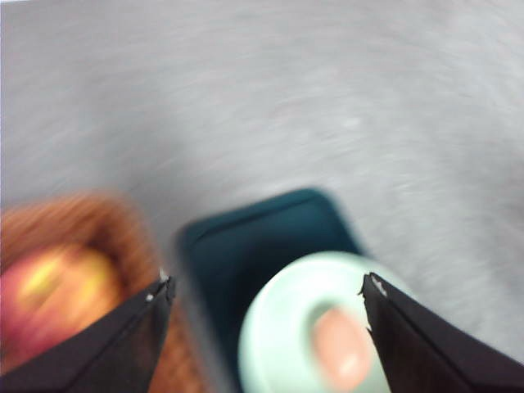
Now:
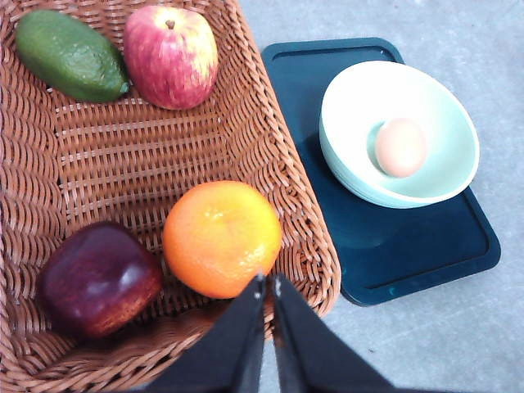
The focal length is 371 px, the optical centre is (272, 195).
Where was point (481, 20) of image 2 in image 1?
[423, 132]
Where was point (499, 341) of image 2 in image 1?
out of view
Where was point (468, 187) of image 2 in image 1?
hidden
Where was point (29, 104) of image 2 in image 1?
out of view
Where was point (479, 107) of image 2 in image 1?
[432, 249]
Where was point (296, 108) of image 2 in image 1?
[223, 306]
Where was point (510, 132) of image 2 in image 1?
[470, 273]
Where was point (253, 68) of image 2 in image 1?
hidden
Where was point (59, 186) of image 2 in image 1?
out of view
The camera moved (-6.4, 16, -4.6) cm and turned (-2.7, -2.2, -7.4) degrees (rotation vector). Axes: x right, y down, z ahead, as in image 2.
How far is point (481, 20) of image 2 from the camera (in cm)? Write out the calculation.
Match in image 1: (423, 132)
Lens distortion: small
Corrected for the turn = (423, 132) rotated by (2.7, 2.2, 7.4) degrees = (449, 134)
Shift in y = 134 - 20 = 114 px
Pixels from centre = 134 - 195 = -61 px
Depth = (focal length × move down - pixels from centre × move ahead) / shift = (371 × 16 - (-61) × (-4.6)) / 114 = (5936 - 280.6) / 114 = 5655.4 / 114 = 49.6 cm
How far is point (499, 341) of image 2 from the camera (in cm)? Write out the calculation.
Match in image 1: out of view, so can't triangulate
Estimated depth ≈ 31.3 cm
